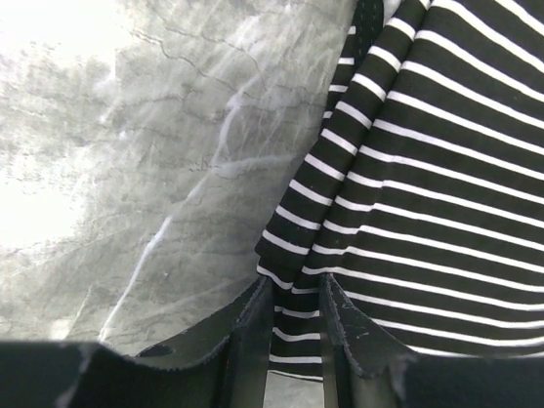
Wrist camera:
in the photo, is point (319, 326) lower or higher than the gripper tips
lower
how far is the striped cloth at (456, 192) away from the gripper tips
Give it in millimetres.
75 mm
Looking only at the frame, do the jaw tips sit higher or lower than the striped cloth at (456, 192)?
lower
